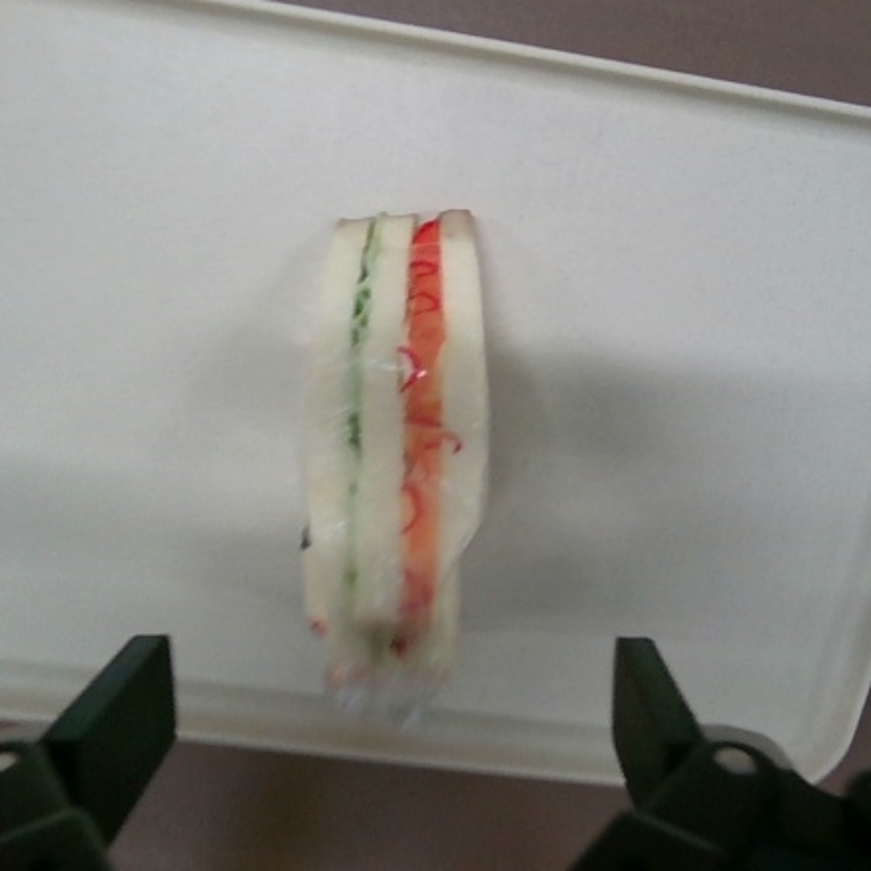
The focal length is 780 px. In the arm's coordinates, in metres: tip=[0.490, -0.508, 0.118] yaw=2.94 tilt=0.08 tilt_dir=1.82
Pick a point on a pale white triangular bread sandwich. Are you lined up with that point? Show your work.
Pale white triangular bread sandwich: pixel (395, 455)
Where the gripper would land: (404, 580)
Error right in the picture ≈ -0.001 m
Error up in the picture ≈ 0.029 m
Picture right, in the arm's axes = (cos(yaw), sin(yaw)) = (cos(2.94), sin(2.94)) = (-0.980, 0.200)
Picture up, in the arm's axes = (-sin(yaw), cos(yaw)) = (-0.200, -0.980)
Move = error right × picture right + error up × picture up = -0.001 × (-0.980, 0.200) + 0.029 × (-0.200, -0.980) = (-0.005, -0.029) m
Target = tip + move = (0.490, -0.508) + (-0.005, -0.029) = (0.485, -0.537) m
Length of the move = √((-0.005)² + (-0.029)²) = 0.029 m
Lined up (within 0.02 m)? 0.029 ≥ 0.02, so no
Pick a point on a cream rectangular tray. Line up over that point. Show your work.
Cream rectangular tray: pixel (770, 313)
Where the gripper would land: (404, 580)
Error right in the picture ≈ 0.130 m
Error up in the picture ≈ 0.054 m
Picture right, in the arm's axes = (cos(yaw), sin(yaw)) = (cos(2.94), sin(2.94)) = (-0.980, 0.200)
Picture up, in the arm's axes = (-sin(yaw), cos(yaw)) = (-0.200, -0.980)
Move = error right × picture right + error up × picture up = 0.130 × (-0.980, 0.200) + 0.054 × (-0.200, -0.980) = (-0.138, -0.027) m
Target = tip + move = (0.490, -0.508) + (-0.138, -0.027) = (0.352, -0.535) m
Length of the move = √((-0.138)² + (-0.027)²) = 0.141 m
Lined up before the move (within 0.02 m)? 0.141 ≥ 0.02, so no
